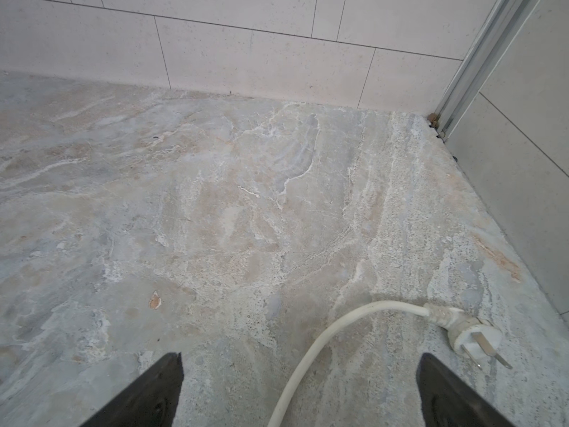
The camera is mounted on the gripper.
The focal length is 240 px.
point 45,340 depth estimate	16 cm.
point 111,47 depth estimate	37 cm.
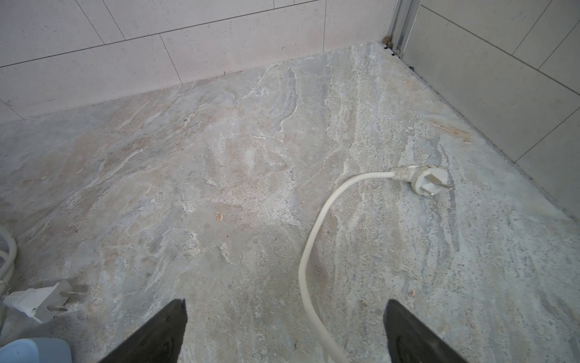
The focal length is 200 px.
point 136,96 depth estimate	39 cm.
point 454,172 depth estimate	24 cm.
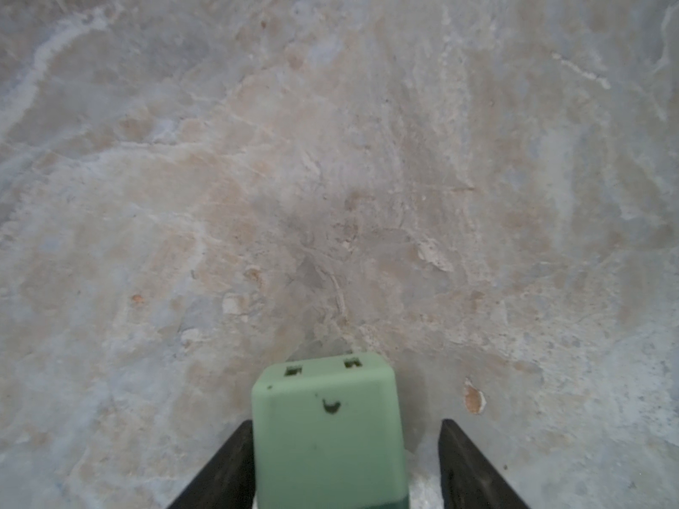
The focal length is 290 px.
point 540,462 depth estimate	10 cm.
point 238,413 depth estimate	10 cm.
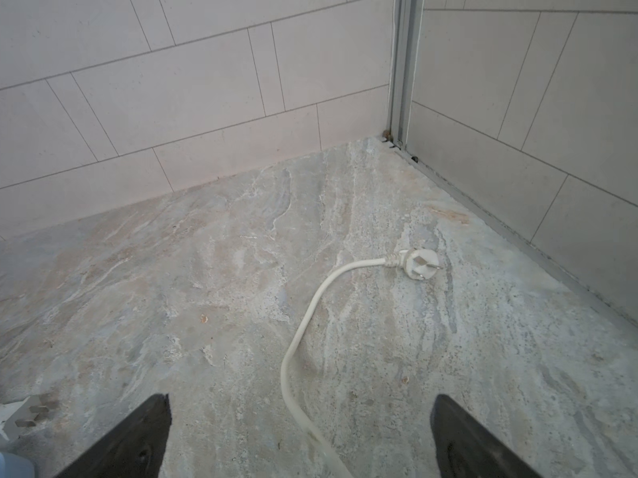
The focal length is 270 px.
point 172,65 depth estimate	42 cm.
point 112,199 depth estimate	49 cm.
